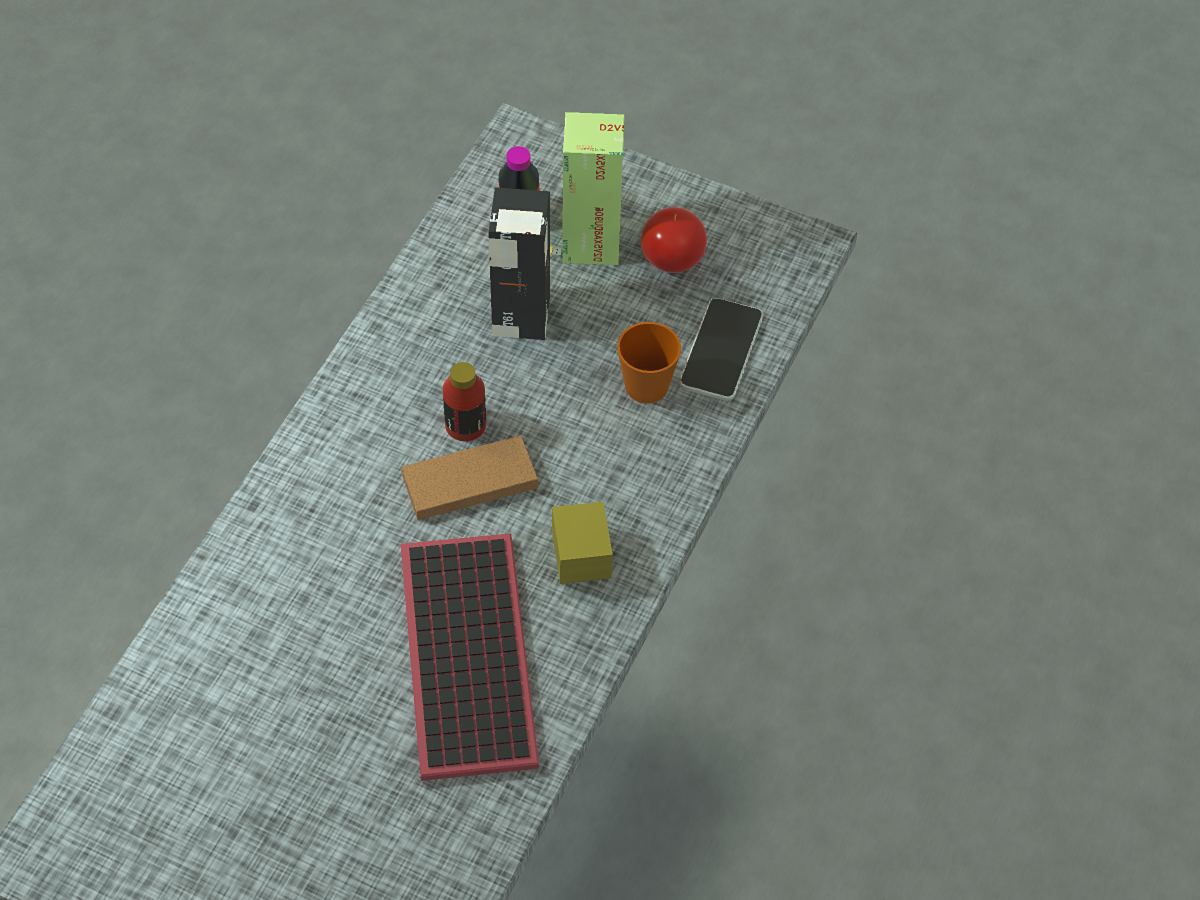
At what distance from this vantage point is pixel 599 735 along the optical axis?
3290 mm

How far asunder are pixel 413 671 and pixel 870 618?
117.8 cm

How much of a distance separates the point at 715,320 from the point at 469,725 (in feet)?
2.12

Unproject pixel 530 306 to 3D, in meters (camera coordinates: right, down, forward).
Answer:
(-0.086, -0.177, 2.655)

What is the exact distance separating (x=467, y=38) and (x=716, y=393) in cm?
167.4

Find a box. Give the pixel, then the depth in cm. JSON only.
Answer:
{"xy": [520, 263], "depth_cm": 258.8}

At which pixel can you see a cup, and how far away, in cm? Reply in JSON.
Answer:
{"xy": [648, 360], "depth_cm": 267.4}

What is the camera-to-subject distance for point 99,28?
411.5cm

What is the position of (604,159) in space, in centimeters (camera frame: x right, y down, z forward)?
(0.5, -35.2, 261.4)

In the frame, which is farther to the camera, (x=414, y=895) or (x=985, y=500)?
(x=985, y=500)

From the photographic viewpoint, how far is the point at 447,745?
7.780 feet

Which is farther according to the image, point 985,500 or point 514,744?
point 985,500

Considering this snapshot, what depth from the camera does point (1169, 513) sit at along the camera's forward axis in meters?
3.54

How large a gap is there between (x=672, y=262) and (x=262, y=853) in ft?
2.98

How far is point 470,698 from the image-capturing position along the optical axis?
2404 millimetres

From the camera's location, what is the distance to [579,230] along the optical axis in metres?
2.73

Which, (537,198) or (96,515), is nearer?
(537,198)

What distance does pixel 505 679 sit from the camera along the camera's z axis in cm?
242.2

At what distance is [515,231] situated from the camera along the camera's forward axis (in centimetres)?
254.4
